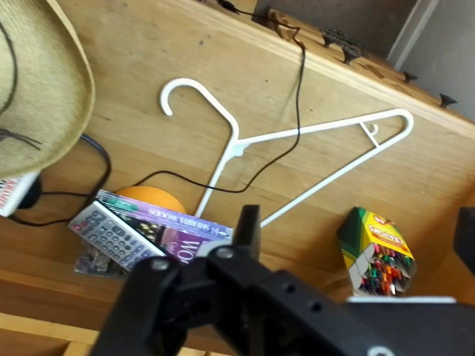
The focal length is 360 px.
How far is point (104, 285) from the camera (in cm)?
57.7
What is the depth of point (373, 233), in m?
0.495
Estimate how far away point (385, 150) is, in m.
0.504
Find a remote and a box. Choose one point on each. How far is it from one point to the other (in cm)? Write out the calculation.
Remote: pixel (97, 224), depth ~ 41.3 cm
Box: pixel (380, 263), depth ~ 47.9 cm
Gap across the image ~ 34.5 cm
Depth gap = 47.9 - 41.3 = 6.6 cm
Distance = sqrt(gap across the image**2 + depth gap**2) = sqrt(34.5**2 + 6.6**2) = 35.1 cm
